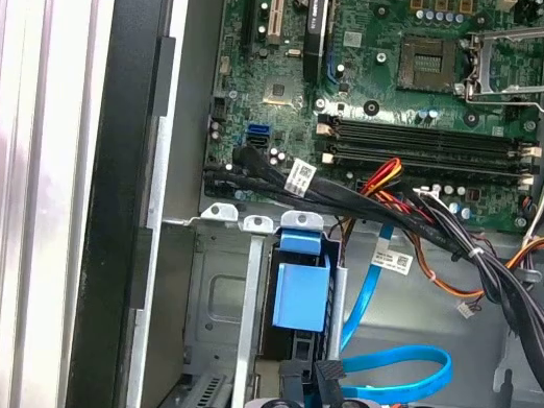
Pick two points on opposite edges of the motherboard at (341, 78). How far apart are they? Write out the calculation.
Real span ≈ 22.8 cm
Edges: (216, 65), (527, 98)
Span in the image = sqrt((527 - 216)^2 + (98 - 65)^2) = 313 px
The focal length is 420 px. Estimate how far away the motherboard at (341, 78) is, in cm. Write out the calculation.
Depth = focal length * real span / span in the image = 420 * 22.8 / 313 = 30.6 cm
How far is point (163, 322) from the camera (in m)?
0.251
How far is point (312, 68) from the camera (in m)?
0.263
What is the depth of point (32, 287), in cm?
33.6
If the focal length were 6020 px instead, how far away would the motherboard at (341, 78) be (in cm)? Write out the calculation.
Depth = focal length * real span / span in the image = 6020 * 22.8 / 313 = 438.5 cm
